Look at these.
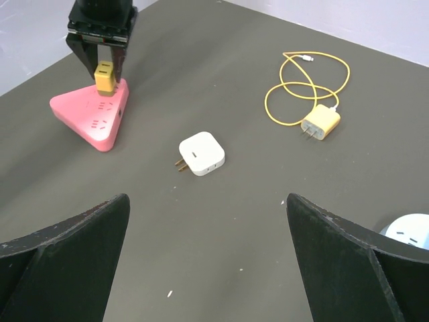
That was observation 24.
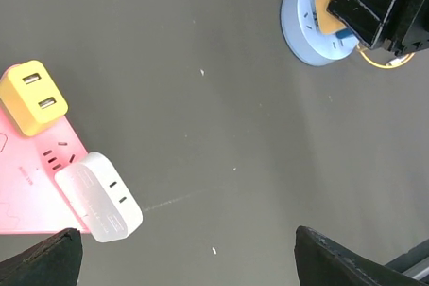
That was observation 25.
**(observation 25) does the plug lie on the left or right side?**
Left

